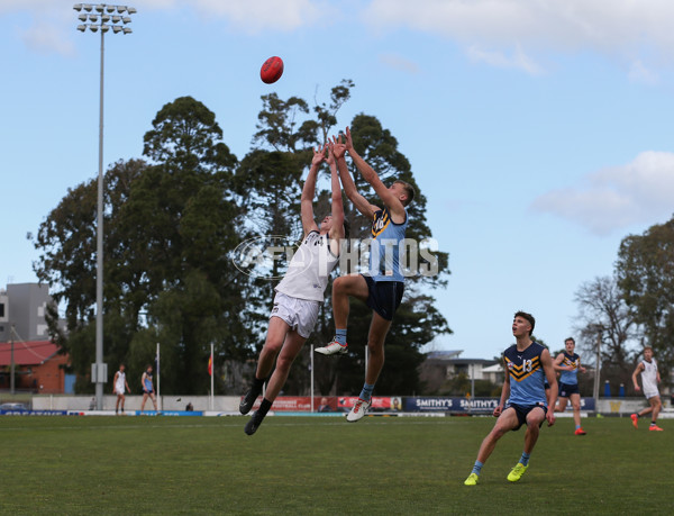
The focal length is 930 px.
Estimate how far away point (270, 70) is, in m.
9.91
